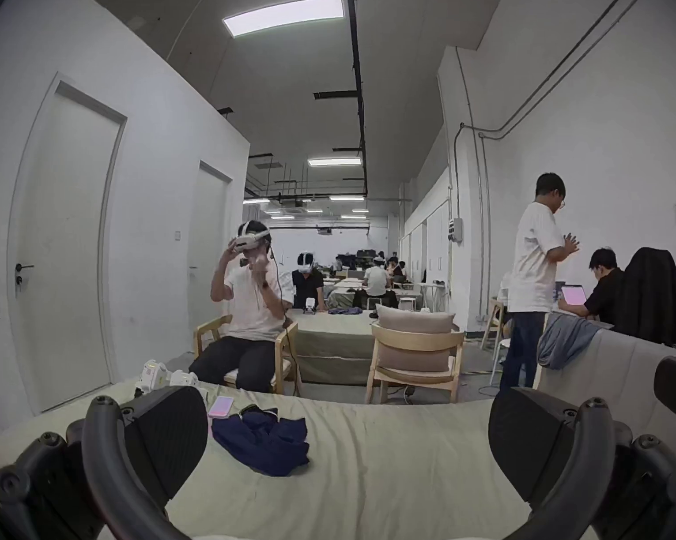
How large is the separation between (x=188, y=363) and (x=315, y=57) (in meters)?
5.63

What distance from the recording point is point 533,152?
2347 mm

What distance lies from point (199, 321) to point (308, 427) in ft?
8.31

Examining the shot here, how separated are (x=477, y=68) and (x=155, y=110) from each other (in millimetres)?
5043

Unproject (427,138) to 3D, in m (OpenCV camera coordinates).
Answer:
(2.815, -4.200, 6.973)

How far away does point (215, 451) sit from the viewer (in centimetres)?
57.2

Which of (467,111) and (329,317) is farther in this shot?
(467,111)

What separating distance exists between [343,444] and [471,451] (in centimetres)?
41.3

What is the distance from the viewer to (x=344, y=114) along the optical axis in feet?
20.27

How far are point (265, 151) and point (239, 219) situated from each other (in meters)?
5.85

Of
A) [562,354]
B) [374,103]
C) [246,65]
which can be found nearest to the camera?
[562,354]

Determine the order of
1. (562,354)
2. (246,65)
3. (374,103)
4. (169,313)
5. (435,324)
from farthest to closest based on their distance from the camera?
(374,103) > (246,65) > (169,313) > (435,324) > (562,354)

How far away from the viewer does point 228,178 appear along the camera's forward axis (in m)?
3.26

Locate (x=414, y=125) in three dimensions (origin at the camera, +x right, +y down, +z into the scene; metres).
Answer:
(2.194, -4.220, 6.313)

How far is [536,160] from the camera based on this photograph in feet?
7.61

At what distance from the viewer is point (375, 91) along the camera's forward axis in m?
5.02

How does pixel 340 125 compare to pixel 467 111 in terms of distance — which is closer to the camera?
pixel 467 111

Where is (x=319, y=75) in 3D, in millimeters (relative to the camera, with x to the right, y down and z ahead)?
(-454, -4311, 4476)

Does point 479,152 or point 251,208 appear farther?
point 251,208

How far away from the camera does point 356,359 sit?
197.5 cm

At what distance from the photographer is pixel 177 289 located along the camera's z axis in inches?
92.61

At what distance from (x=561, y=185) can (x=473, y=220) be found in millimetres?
2241

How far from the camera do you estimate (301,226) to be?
8006mm
